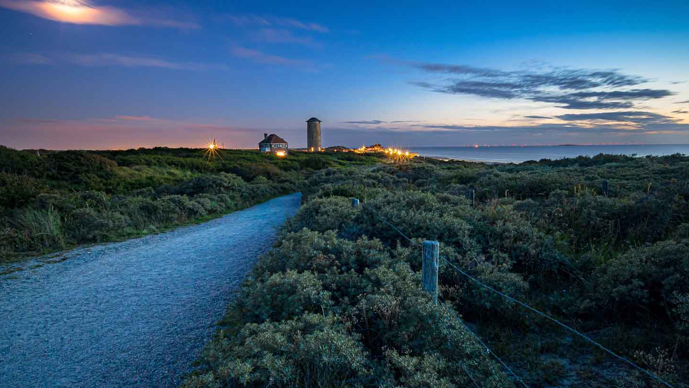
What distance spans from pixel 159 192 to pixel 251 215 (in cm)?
987

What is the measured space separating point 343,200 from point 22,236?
334 inches

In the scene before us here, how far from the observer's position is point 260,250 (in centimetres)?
964

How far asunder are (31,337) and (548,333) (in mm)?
7286

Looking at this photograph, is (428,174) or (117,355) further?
(428,174)

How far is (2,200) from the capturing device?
14664mm

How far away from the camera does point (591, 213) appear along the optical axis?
939 cm

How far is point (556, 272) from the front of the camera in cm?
686

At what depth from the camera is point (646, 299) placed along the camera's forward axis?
5043 mm

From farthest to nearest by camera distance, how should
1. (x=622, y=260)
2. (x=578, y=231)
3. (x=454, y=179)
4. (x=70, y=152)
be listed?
(x=70, y=152)
(x=454, y=179)
(x=578, y=231)
(x=622, y=260)

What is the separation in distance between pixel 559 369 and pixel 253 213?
552 inches

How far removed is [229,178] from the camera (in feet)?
77.2

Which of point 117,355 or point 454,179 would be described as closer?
point 117,355

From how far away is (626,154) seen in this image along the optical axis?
35.6m

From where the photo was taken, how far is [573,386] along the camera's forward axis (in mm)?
3945

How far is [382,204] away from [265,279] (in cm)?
419

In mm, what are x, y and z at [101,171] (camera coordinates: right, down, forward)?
(-17264, -1560, 25917)

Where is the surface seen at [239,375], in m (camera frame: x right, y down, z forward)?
(-0.91, 1.58, 3.13)

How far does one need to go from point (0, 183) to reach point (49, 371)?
1663 cm

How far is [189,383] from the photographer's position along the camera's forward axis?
3231mm

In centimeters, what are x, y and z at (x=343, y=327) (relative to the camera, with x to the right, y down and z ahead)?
(-1, 145, 388)

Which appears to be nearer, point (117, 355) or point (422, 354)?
point (422, 354)

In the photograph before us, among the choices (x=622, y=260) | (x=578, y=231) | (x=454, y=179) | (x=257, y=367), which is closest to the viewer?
(x=257, y=367)
